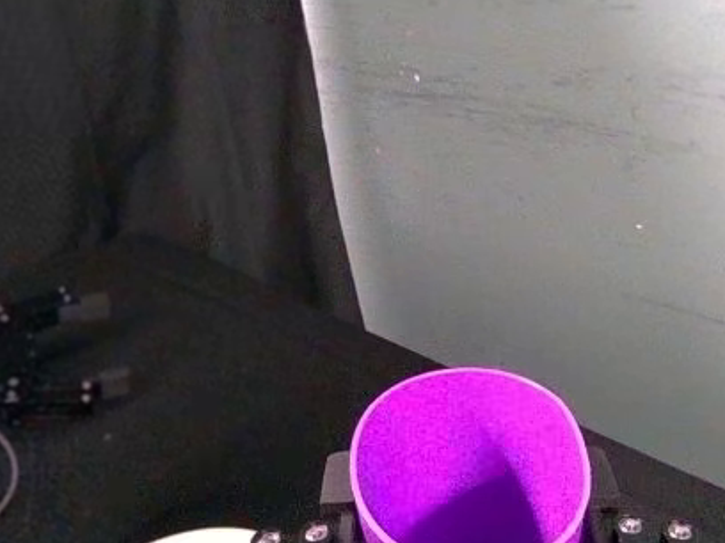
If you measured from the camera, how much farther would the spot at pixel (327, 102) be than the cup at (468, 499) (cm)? Around 86.9 cm
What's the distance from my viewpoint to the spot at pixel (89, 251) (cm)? Around 92.7 cm
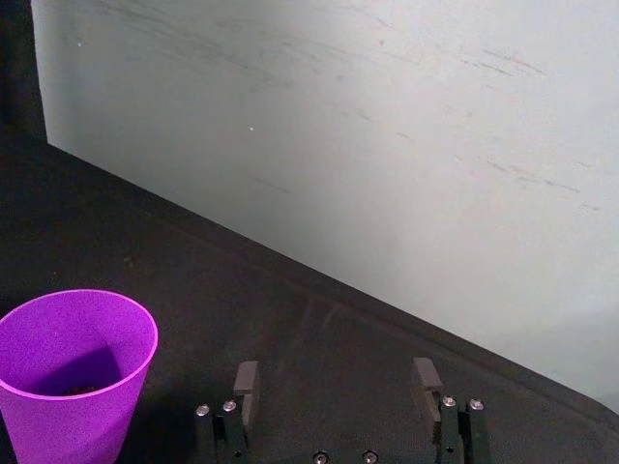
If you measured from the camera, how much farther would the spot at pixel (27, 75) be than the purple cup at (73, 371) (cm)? Around 48.3 cm
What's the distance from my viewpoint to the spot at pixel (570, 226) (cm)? Around 59.8 cm
